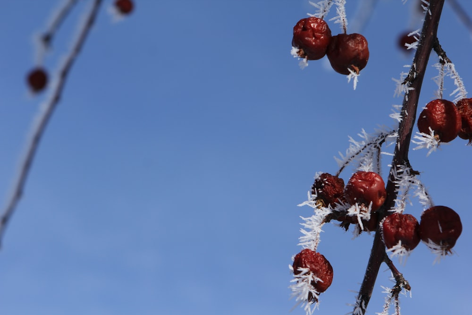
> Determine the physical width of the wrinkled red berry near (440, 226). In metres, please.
I'd say 0.013 m.
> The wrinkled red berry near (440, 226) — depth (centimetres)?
The camera is 20.6 cm from the wrinkled red berry near (440, 226).
